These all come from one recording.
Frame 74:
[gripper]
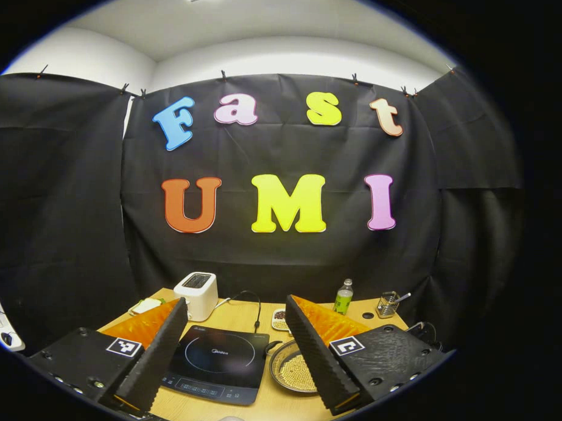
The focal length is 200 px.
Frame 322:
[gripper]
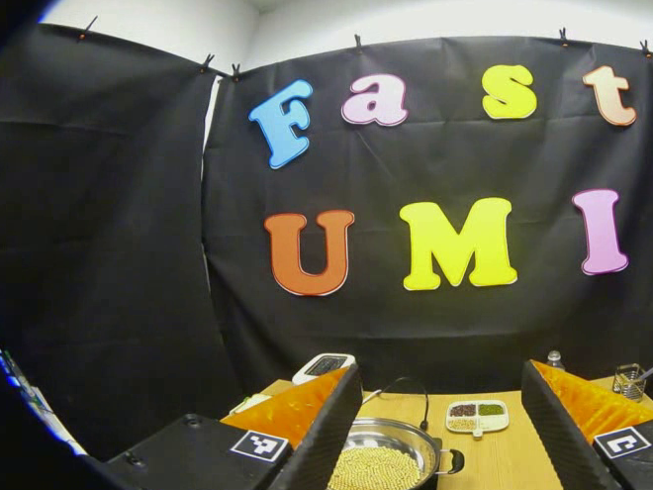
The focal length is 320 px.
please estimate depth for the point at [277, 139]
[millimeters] about 1101 mm
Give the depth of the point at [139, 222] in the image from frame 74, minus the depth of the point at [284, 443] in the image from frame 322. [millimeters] 729 mm
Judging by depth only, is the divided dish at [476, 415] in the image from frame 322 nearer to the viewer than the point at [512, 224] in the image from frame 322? yes
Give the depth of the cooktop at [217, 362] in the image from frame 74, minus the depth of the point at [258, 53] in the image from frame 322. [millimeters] -996 mm
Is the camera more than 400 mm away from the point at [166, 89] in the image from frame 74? yes
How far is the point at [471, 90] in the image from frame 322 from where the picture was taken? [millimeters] about 835 mm
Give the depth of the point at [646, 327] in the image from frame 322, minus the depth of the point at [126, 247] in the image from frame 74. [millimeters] -259 mm
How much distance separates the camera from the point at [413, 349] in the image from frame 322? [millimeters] about 888 mm
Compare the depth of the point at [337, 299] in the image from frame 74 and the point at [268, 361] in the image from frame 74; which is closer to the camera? the point at [268, 361] in the image from frame 74
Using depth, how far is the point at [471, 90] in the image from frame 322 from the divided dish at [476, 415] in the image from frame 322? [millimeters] about 1087 mm
